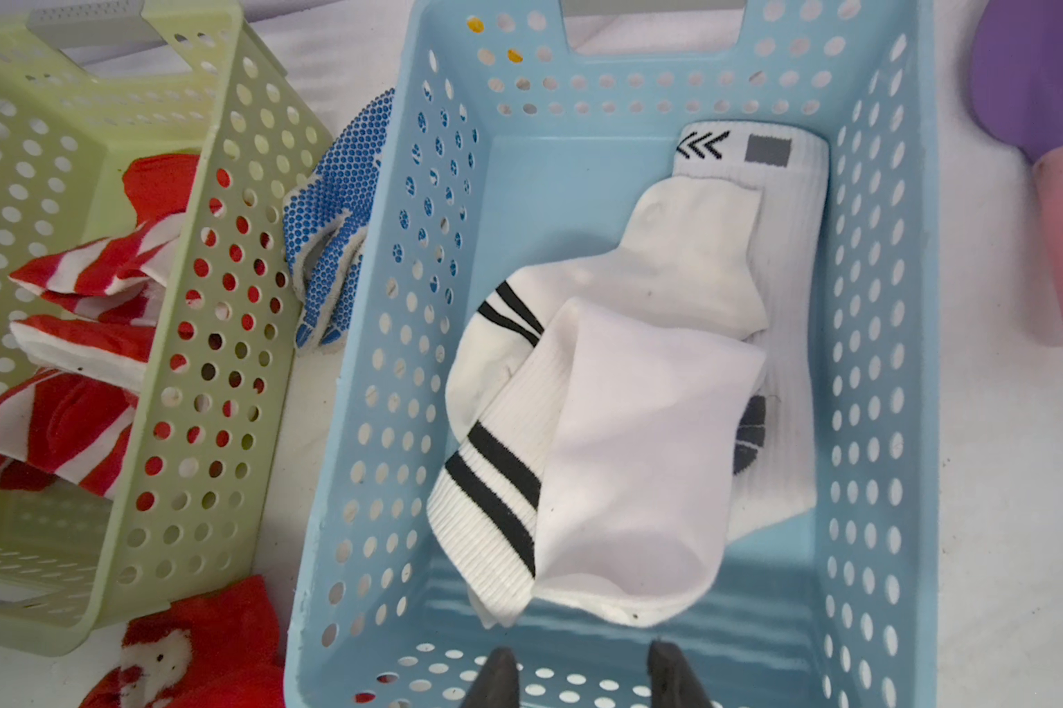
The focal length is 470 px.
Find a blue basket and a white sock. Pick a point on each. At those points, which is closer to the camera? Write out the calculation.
Blue basket: at (807, 638), depth: about 21.5 cm
White sock: at (765, 157), depth: about 24.0 cm
Comparison: 21.5 < 24.0
Closer: blue basket
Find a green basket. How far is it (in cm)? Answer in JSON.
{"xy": [36, 131], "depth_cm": 30.7}
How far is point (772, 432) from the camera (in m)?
0.200
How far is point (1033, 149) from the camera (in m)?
0.234
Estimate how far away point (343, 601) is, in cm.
18.9
